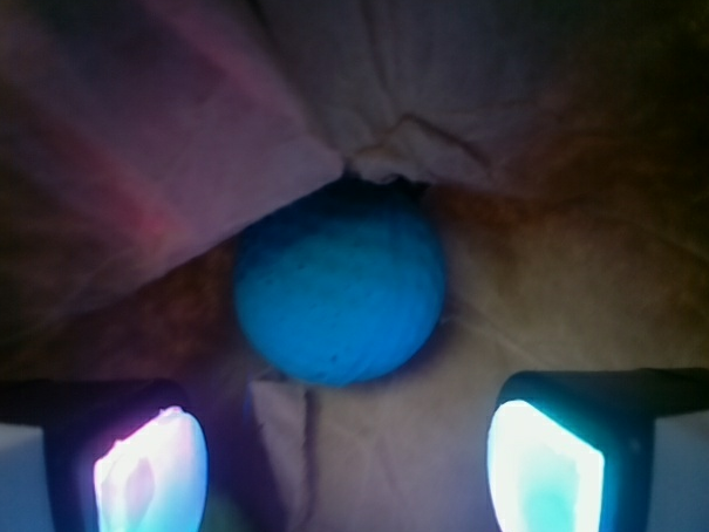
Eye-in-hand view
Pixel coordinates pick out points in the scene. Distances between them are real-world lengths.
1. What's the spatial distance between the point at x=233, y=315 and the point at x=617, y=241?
8.5 centimetres
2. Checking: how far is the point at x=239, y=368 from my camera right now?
9.0 centimetres
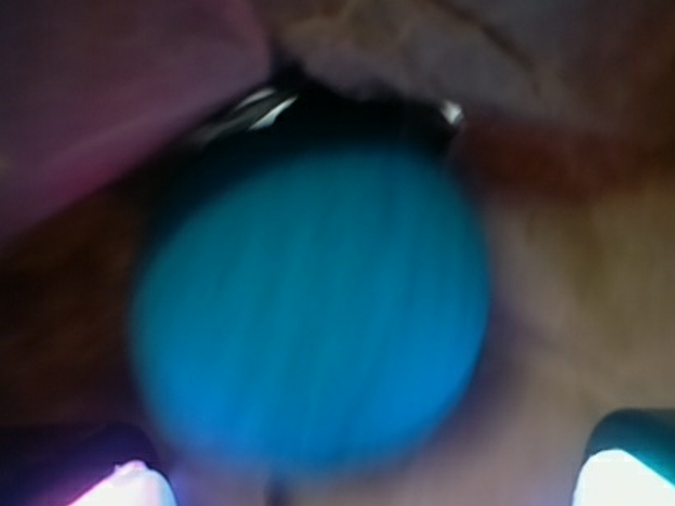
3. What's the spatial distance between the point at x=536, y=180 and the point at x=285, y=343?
4.2 centimetres
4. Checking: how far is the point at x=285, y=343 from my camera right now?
5.8 centimetres
